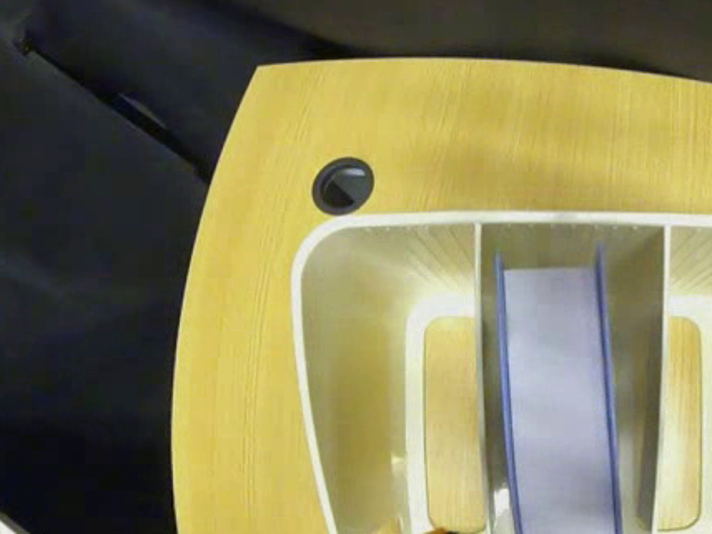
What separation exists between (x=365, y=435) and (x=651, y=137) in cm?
32.7

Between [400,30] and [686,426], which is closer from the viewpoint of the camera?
[686,426]

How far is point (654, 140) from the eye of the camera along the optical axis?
35.6cm

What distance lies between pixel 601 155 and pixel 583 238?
201 millimetres

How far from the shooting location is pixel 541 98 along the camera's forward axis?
1.306ft

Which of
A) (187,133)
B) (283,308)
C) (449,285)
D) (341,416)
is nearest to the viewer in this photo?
(341,416)

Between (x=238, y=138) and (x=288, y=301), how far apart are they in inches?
7.50

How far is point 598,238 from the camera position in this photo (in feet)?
0.678

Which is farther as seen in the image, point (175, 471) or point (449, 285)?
point (175, 471)

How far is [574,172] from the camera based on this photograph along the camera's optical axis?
1.221ft

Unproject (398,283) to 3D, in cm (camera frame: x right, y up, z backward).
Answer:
(2.7, -1.2, -33.3)

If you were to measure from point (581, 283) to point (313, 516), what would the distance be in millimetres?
331

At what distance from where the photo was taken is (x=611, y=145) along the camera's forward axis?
36.7cm

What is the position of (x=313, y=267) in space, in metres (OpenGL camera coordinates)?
(-0.020, 0.000, -0.240)

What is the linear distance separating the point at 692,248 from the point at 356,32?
0.348m

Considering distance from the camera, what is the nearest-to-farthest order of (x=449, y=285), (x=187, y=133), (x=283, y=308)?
(x=449, y=285)
(x=283, y=308)
(x=187, y=133)

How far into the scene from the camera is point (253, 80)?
51.2 cm

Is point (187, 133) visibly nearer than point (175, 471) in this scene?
No

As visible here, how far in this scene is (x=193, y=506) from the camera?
0.413 m

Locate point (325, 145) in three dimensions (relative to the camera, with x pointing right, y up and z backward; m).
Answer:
(-0.033, 0.118, -0.455)

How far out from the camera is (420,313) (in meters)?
0.385

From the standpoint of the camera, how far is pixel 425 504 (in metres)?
0.351

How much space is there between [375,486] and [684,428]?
0.222 meters
